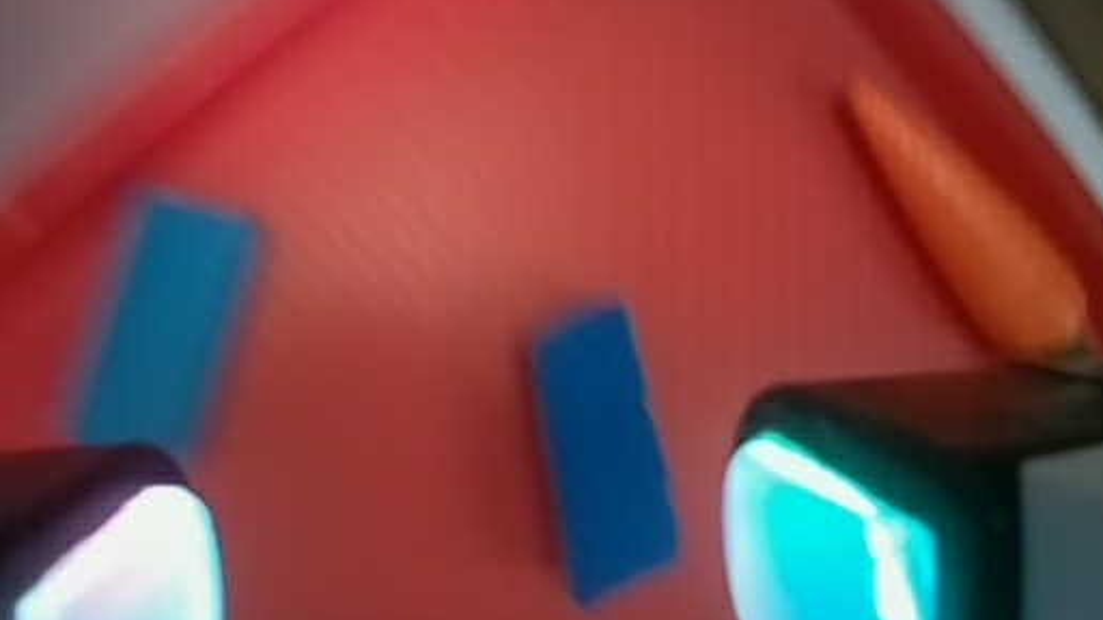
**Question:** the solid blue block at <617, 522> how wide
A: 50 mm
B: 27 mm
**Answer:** B

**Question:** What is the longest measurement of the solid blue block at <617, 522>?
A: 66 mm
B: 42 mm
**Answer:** A

